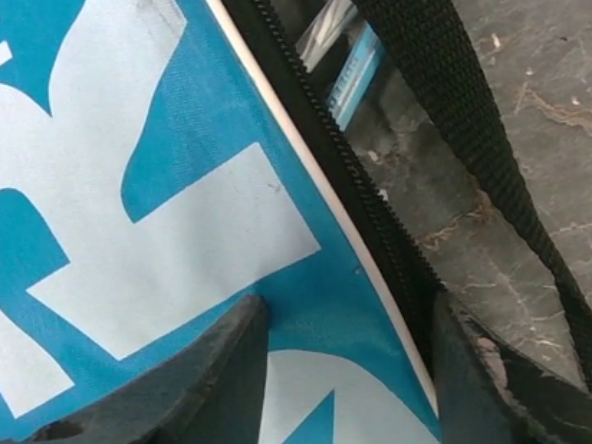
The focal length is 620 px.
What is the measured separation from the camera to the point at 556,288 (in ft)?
0.482

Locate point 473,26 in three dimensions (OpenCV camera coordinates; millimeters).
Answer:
(42, -46, 143)

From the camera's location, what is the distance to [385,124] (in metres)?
0.155

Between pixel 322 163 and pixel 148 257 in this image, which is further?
pixel 148 257

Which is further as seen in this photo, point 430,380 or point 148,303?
point 148,303

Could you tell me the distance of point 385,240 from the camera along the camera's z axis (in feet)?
0.452

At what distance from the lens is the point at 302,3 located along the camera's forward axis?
0.511 feet

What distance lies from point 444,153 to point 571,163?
0.098ft

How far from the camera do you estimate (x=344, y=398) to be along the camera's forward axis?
152mm

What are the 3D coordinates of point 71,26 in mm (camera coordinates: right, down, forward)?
(-53, -47, 155)

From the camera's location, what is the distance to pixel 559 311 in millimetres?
148

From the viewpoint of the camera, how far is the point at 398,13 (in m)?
0.134

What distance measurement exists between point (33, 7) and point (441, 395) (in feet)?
0.429

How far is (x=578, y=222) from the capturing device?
0.468ft

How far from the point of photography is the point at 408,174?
0.155m

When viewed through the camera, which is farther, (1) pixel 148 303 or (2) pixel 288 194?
(1) pixel 148 303

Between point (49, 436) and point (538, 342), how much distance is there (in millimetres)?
118

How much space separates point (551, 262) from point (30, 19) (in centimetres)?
13.9

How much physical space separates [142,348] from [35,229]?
42 millimetres

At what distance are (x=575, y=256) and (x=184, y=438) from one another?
10.7cm

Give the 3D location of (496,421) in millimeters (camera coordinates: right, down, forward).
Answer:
(25, 25, 75)
